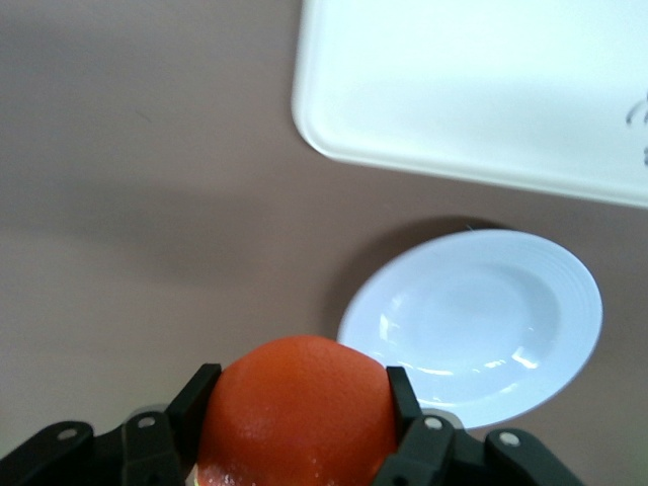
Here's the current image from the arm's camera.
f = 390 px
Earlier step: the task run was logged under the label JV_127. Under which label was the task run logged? JV_127
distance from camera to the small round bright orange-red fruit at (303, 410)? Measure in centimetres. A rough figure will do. About 11 centimetres from the camera.
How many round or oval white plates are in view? One plate
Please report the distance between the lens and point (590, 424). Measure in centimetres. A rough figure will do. Depth: 43 centimetres.
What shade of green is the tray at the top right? It isn't green; it's white.
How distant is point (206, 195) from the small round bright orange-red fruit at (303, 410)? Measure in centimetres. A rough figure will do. Estimated: 22 centimetres.
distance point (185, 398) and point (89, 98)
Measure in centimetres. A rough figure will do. About 23 centimetres, straight-line.
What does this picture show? A black gripper holds a round orange-red object beside a white plate, with part of a white tray above them on a plain grey-brown surface.
